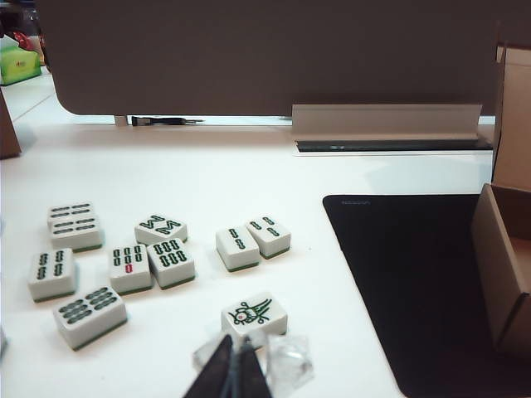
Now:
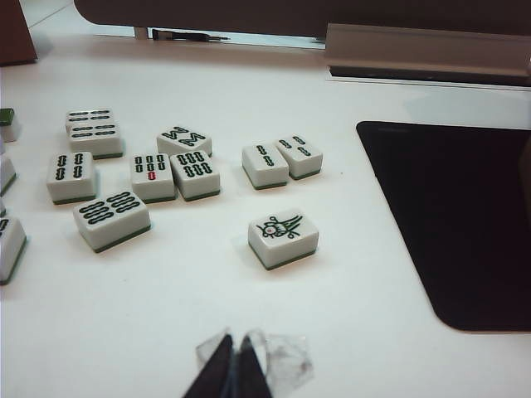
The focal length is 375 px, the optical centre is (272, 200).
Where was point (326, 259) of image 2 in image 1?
[296, 340]
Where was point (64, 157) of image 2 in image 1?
[45, 255]
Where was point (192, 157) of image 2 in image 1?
[168, 246]
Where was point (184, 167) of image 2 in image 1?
[160, 256]
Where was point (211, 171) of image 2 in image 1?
[185, 258]
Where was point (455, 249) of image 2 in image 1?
[416, 319]
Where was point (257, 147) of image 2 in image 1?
[229, 230]
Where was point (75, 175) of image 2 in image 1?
[56, 273]
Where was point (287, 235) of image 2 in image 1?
[257, 321]
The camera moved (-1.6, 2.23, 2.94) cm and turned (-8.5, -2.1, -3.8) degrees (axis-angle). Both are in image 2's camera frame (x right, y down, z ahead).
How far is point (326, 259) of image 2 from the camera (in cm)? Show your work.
Match in image 1: (296, 340)
Lens distortion: small
Without the rotation = (296, 340) rotated by (8.5, 2.1, 3.8) degrees = (301, 281)
Disparity in x = 301 - 326 = -25 px
Pixels from centre = 301 - 272 = 29 px
Depth = (focal length · move right - pixels from centre · move ahead) / disparity = (375 · (-1.6) - 29 · 2.94) / (-25) = (-600 - 85.26) / (-25) = -685.26 / (-25) = 27.4 cm
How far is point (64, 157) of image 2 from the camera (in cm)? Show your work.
Match in image 1: (45, 255)
Lens distortion: small
Without the rotation = (45, 255) rotated by (8.5, 2.1, 3.8) degrees = (64, 184)
Disparity in y = 184 - 157 = 27 px
Pixels from centre = 184 - 200 = -16 px
Depth = (focal length · move down - pixels from centre · move ahead) / disparity = (375 · 2.23 - (-16) · 2.94) / 27 = (836.25 - (-47.04)) / 27 = 883.29 / 27 = 32.7 cm
